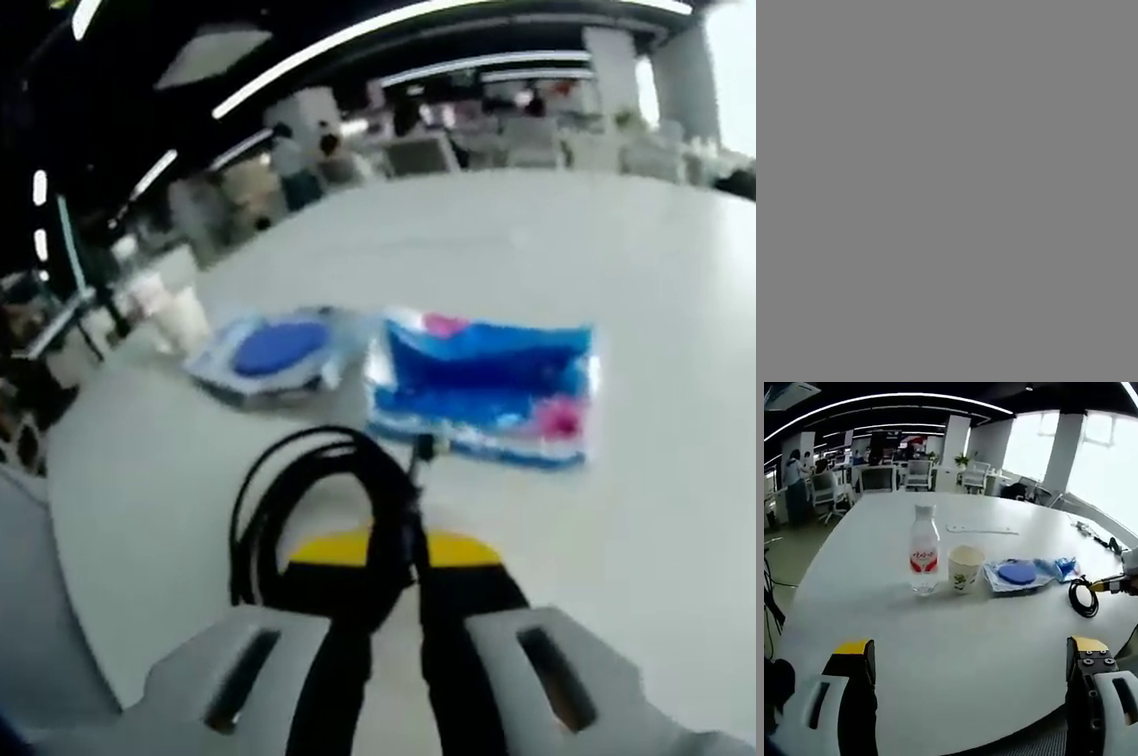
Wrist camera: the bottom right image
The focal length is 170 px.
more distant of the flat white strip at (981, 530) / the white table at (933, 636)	flat white strip
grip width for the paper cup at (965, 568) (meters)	0.06
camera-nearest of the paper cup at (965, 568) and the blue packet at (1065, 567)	paper cup
